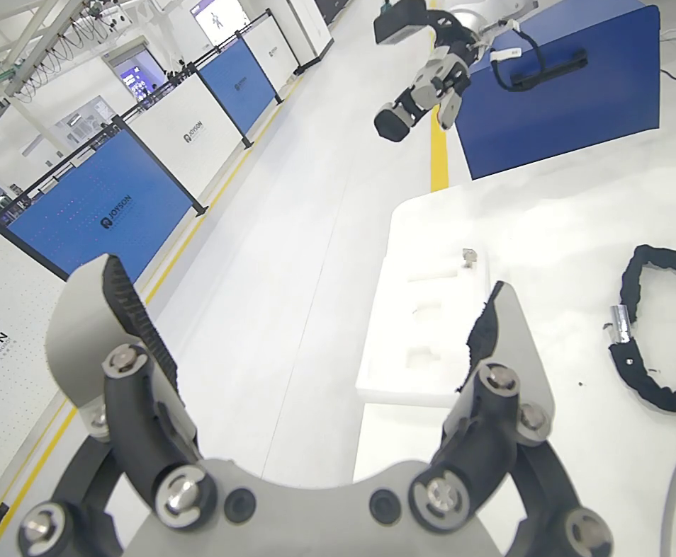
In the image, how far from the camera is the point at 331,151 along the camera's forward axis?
9.749 ft

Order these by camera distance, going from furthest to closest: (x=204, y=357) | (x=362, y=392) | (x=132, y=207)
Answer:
(x=132, y=207) → (x=204, y=357) → (x=362, y=392)

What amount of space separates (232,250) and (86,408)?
267.6 cm

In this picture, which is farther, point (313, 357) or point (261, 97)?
point (261, 97)

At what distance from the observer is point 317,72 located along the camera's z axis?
17.367 feet

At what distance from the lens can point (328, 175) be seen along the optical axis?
2675mm

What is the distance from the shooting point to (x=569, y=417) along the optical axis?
42.8 cm

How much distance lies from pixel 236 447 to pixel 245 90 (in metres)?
4.645

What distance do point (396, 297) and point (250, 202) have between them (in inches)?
108.43

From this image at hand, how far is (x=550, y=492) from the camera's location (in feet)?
0.241

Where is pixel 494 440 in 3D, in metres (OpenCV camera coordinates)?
(0.033, 0.034, 0.073)

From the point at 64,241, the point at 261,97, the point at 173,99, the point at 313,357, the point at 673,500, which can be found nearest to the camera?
the point at 673,500

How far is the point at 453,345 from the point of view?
0.539 metres

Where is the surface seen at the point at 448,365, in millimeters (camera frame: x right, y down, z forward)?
(166, 131, 521)

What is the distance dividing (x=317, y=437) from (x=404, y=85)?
312.7 cm

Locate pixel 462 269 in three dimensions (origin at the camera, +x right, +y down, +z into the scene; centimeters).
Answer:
(22.6, -1.7, 62.9)

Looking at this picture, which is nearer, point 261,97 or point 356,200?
point 356,200

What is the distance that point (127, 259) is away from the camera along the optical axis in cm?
278.7

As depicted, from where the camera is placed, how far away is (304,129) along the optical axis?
3798 millimetres

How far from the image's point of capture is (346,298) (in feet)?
5.476

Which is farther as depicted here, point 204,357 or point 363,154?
point 363,154

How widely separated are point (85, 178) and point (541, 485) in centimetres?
336.1

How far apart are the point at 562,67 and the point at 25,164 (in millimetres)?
7457
